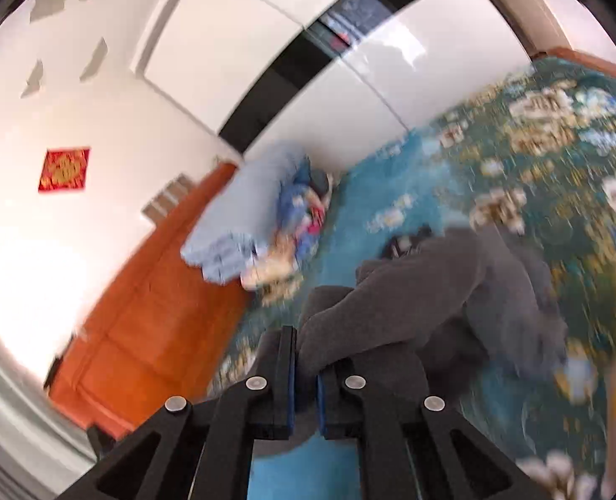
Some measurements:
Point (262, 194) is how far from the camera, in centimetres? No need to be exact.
99 cm
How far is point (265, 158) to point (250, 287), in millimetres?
632 mm
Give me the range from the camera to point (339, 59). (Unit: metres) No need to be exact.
1.23 m
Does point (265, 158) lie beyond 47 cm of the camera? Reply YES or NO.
YES
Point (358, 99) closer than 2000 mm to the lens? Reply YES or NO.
YES
